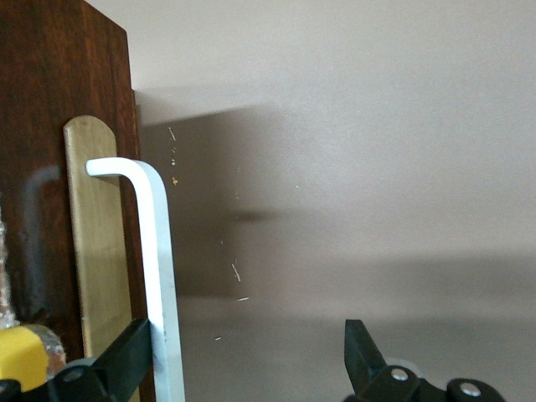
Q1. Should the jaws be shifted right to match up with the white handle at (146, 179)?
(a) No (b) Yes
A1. a

